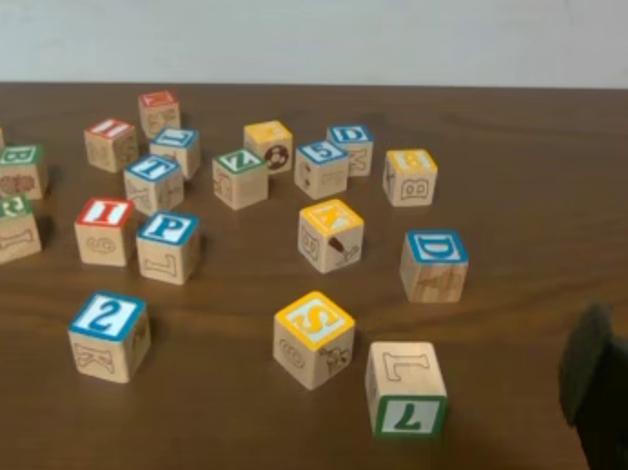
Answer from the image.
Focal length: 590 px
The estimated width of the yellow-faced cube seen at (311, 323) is four centimetres.
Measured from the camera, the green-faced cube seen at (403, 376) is twenty-six centimetres away.
